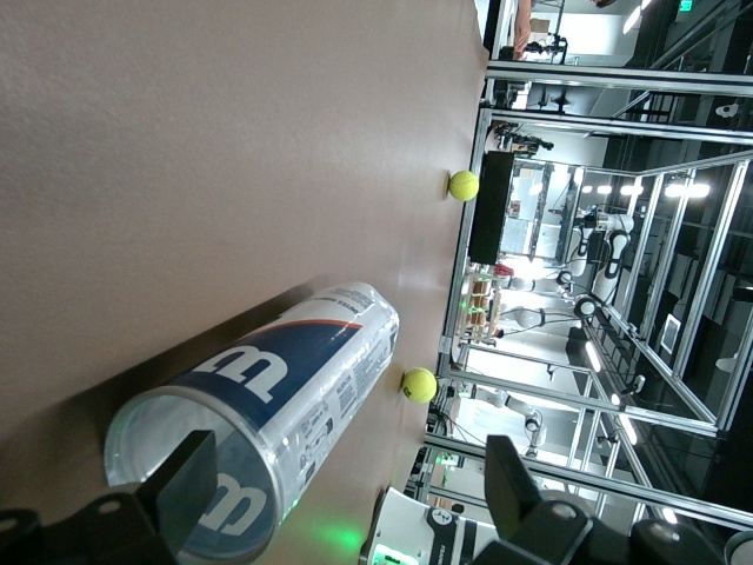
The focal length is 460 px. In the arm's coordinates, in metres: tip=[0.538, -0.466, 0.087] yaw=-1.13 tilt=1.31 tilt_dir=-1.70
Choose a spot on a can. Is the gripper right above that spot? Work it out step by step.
Can: pixel (278, 397)
Spot straight below the gripper: (281, 441)
Offset right in the image ~ 0.016 m
Offset up in the image ~ 0.005 m
Image right, in the arm's axes = (cos(yaw), sin(yaw)) = (cos(-1.13), sin(-1.13)) = (0.427, -0.904)
Image up, in the arm's axes = (-sin(yaw), cos(yaw)) = (0.904, 0.427)
Move = offset right * image right + offset up * image up = 0.016 * (0.427, -0.904) + 0.005 * (0.904, 0.427) = (0.011, -0.012) m
New position = tip + move = (0.538, -0.466) + (0.011, -0.012) = (0.549, -0.478) m
Length of the move = sqrt(0.011**2 + (-0.012)**2) = 0.016 m
Lined up (within 0.02 m)? 0.016 < 0.02, so yes
